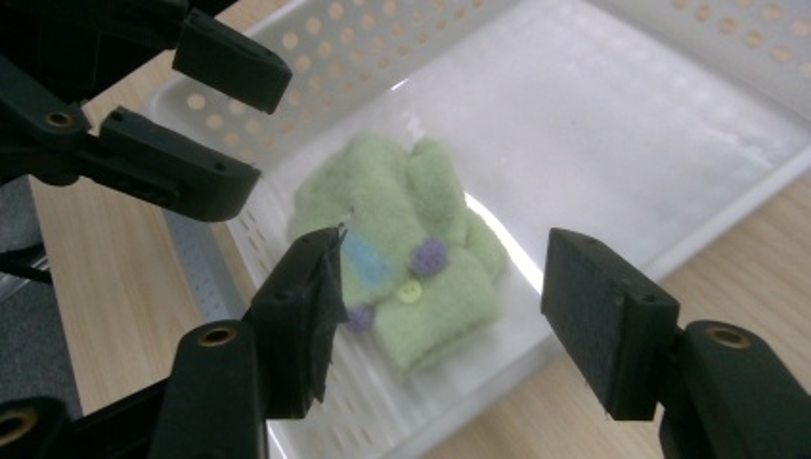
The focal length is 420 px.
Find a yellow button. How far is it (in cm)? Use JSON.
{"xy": [410, 291], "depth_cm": 18.6}
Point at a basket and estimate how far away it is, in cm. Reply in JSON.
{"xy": [614, 109], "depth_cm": 23.8}
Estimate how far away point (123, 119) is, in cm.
11.2
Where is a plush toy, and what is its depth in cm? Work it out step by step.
Pixel: (423, 255)
Endpoints: (341, 151), (458, 337)
Size in pixels = sqrt((458 - 341)^2 + (337 - 151)^2) = 220 px
Actual size: about 10.0 cm
Depth = focal length * actual size / size in pixels = 420 * 10.0 / 220 = 19.1 cm
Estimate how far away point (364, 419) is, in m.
0.20
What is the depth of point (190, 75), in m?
0.16
